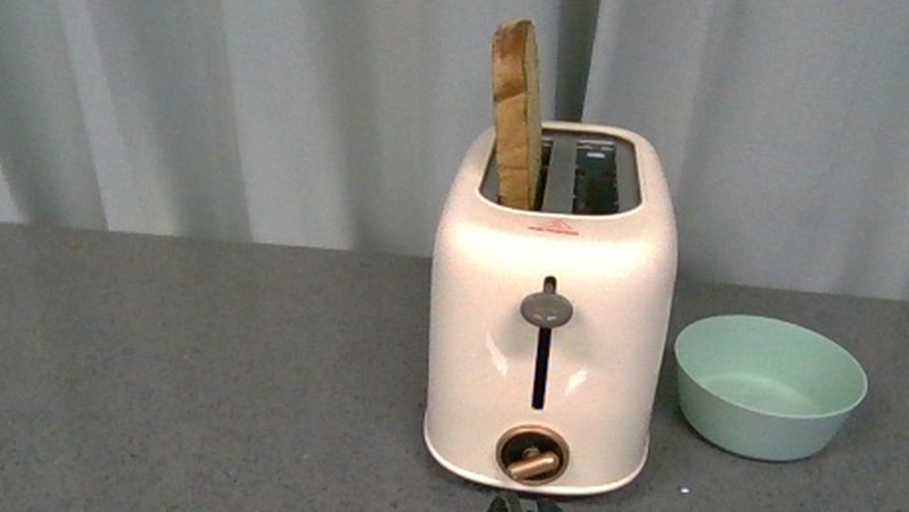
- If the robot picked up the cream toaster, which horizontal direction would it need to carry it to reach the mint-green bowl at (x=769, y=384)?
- right
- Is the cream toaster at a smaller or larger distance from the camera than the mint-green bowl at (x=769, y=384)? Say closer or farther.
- closer
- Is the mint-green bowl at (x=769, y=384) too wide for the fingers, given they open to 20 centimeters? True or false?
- false
